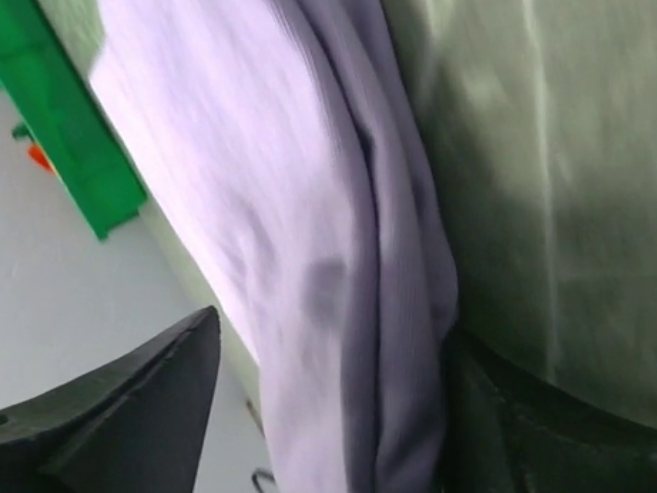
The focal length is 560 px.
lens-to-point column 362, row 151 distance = 10.8 centimetres
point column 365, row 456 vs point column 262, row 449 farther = point column 262, row 449
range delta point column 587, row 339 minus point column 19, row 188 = -62.4 centimetres
